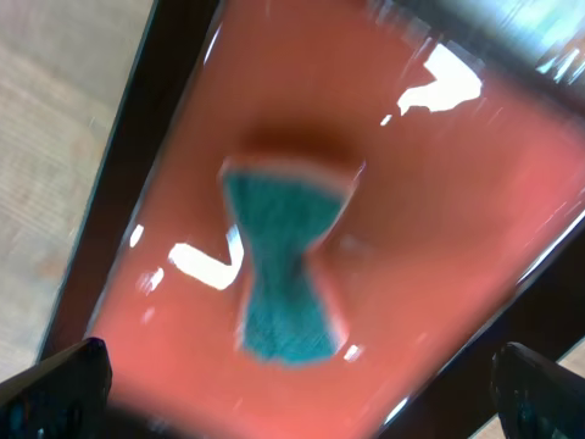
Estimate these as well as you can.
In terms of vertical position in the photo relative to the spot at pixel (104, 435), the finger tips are further up.
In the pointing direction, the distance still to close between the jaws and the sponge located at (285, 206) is 67 millimetres.
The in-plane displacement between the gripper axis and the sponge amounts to 6 millimetres left and 10 millimetres up.
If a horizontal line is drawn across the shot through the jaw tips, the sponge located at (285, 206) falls above it.
